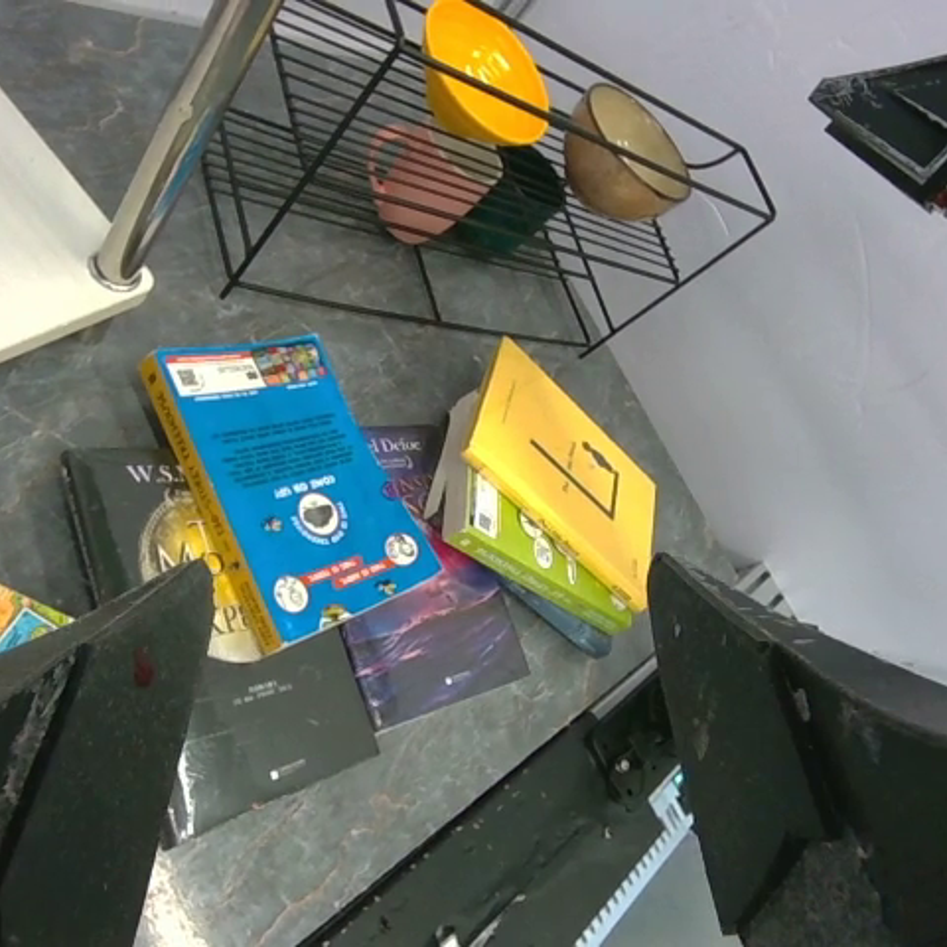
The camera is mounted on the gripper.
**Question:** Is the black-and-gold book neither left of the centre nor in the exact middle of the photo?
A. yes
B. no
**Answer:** B

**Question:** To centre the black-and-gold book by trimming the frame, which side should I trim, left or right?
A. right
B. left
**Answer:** A

